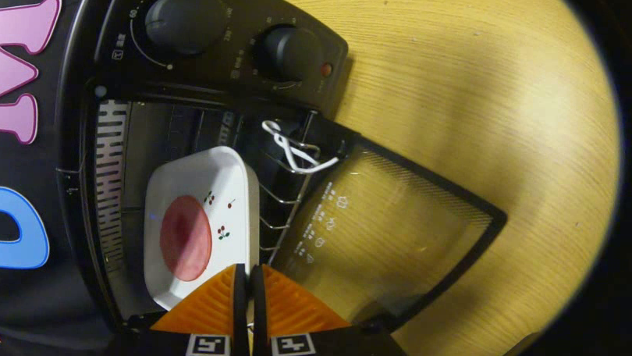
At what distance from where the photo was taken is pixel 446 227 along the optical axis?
16.0cm

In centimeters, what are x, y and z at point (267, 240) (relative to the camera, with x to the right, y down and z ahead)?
(-3.5, 5.6, 18.8)

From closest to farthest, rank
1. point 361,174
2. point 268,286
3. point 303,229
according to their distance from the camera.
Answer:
point 268,286 → point 361,174 → point 303,229

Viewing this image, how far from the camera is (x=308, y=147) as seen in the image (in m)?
0.156

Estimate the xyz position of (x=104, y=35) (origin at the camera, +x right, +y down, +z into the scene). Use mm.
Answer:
(-79, -65, 58)

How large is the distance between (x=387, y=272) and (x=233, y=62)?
199mm

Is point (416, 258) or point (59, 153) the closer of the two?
point (59, 153)

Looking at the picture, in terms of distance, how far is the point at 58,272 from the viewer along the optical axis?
0.379m

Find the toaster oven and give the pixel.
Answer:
(113,106)

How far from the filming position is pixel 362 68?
0.193 metres

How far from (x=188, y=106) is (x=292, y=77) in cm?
6.1

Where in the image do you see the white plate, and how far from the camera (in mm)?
(203,184), 189 mm

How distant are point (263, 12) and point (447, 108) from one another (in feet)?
0.441

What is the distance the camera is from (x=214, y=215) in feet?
0.594

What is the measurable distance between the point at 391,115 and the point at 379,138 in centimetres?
2.3

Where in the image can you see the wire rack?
[285,200]

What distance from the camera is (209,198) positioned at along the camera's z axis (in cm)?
18.5

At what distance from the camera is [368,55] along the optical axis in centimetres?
18.6

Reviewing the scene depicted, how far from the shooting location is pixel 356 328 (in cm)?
7.5

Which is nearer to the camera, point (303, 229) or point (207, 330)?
point (207, 330)

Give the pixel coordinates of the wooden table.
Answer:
(449, 28)
